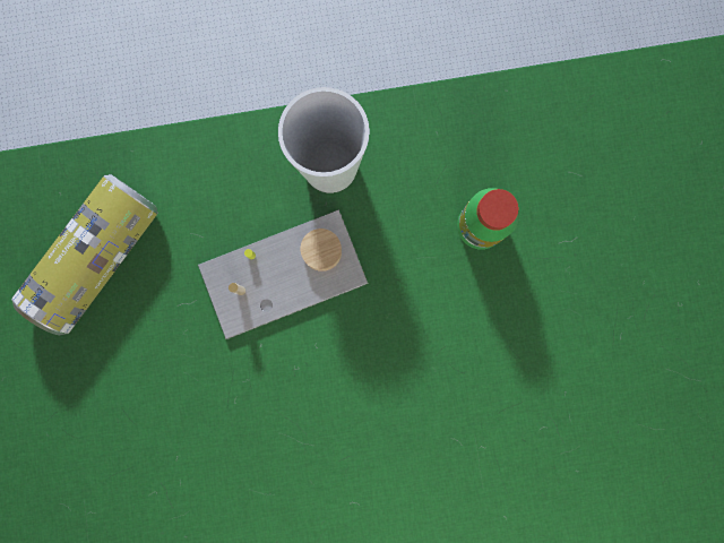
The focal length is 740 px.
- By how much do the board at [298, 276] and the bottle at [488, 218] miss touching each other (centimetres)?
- 9.0 cm.
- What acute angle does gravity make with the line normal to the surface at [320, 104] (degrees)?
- 85 deg.
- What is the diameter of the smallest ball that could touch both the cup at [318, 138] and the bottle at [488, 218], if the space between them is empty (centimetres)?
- 9.3 cm.
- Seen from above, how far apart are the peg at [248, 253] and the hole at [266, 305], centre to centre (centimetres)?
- 4.5 cm.
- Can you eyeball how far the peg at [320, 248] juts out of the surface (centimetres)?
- 1.8 cm.
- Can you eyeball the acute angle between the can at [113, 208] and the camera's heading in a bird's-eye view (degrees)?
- 37 deg.
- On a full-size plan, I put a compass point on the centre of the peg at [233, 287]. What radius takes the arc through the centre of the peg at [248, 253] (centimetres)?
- 3.2 cm.
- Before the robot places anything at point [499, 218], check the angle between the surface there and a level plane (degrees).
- 0 deg.
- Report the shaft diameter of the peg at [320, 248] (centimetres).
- 3.5 cm.
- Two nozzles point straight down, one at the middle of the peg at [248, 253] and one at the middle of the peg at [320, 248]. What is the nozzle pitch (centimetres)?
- 6.1 cm.
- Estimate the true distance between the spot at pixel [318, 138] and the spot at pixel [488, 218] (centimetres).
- 17.0 cm.
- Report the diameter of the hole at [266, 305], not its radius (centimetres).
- 1.1 cm.
